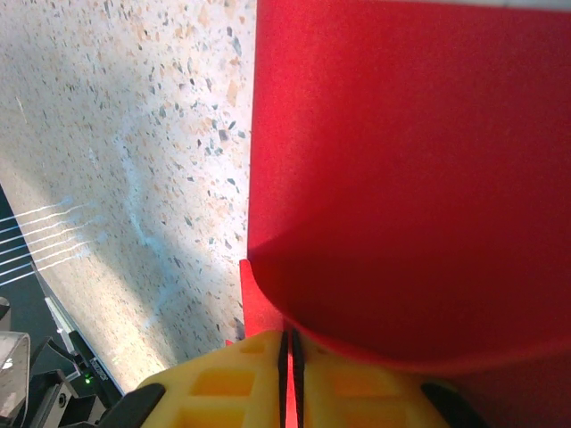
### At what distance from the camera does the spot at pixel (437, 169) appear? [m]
roughly 0.051 m

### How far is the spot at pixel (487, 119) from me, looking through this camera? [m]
roughly 0.044 m

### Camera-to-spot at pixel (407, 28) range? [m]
roughly 0.047 m

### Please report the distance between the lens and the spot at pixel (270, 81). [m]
roughly 0.067 m

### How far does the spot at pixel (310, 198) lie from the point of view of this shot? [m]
roughly 0.071 m

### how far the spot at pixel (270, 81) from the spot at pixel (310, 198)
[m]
roughly 0.024 m

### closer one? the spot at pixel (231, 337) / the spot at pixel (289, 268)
the spot at pixel (289, 268)

